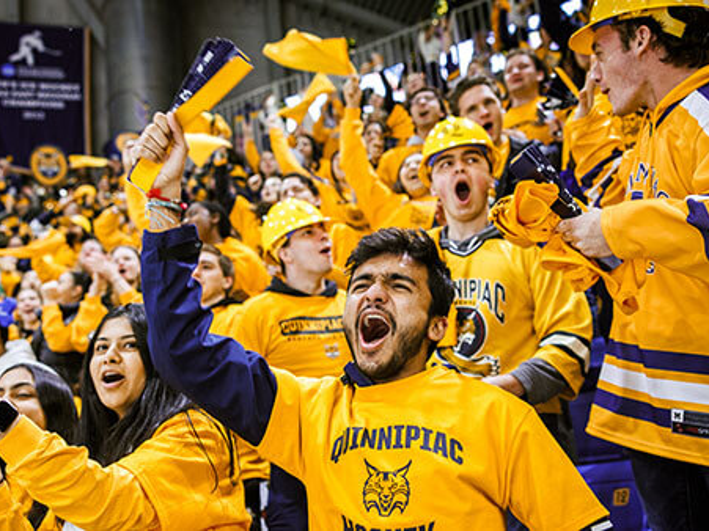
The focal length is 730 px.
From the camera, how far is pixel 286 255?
13.4 feet

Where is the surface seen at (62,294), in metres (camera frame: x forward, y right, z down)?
(6.07, -2.49, 0.25)

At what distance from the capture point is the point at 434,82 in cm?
1054

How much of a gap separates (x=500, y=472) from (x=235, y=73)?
1215 mm

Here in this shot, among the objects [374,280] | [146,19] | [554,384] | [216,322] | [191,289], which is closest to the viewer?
[191,289]

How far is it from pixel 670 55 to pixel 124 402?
2.15m

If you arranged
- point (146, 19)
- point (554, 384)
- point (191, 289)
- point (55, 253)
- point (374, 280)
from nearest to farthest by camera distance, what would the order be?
point (191, 289), point (374, 280), point (554, 384), point (55, 253), point (146, 19)

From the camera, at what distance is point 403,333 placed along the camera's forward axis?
2.07 m

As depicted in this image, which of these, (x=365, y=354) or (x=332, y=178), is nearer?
(x=365, y=354)

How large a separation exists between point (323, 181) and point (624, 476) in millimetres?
3804

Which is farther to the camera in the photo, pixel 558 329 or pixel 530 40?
pixel 530 40

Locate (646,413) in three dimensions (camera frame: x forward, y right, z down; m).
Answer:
(2.06, 0.81, 0.41)

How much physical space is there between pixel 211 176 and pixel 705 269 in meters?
8.29

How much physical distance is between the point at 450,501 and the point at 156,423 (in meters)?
1.15

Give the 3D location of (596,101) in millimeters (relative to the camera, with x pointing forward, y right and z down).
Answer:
(3644, 1188, -808)

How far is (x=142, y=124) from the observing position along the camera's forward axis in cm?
1689

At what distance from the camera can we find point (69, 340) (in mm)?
5488

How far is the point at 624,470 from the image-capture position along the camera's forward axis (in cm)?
363

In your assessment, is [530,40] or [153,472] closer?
[153,472]

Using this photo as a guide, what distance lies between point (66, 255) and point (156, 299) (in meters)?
8.17

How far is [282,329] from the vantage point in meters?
3.73

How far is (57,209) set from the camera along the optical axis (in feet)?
37.2

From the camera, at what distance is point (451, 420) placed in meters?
1.92
